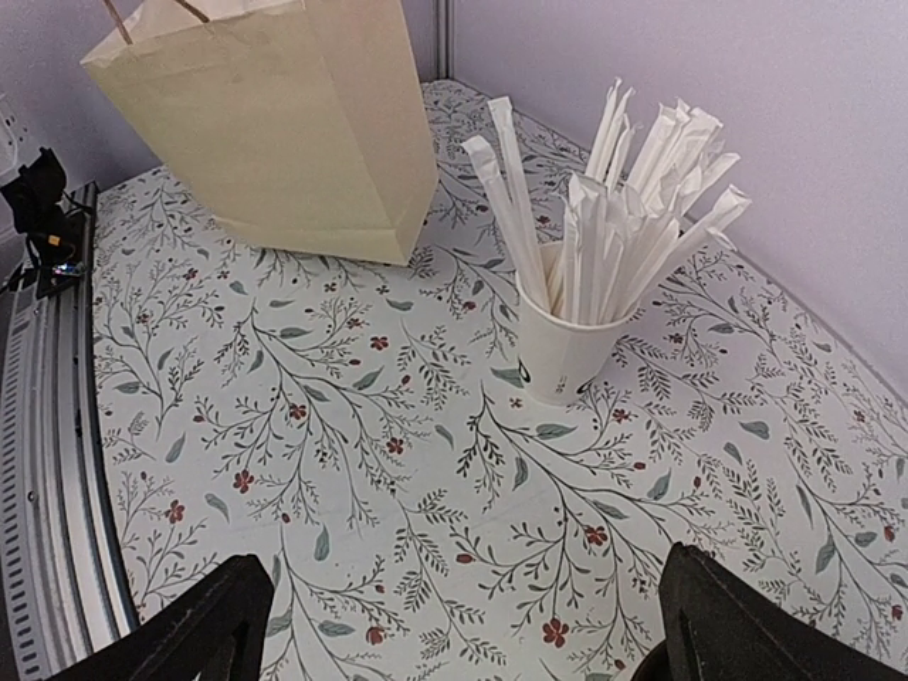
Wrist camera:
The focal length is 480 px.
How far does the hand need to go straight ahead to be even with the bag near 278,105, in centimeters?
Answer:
27 cm.
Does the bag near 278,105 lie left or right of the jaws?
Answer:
The bag near 278,105? left.
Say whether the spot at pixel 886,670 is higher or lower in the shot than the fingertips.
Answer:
The spot at pixel 886,670 is lower in the shot.
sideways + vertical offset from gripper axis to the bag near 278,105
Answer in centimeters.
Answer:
It's 12 cm left and 11 cm up in the gripper's frame.
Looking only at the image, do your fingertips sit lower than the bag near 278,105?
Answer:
Yes.
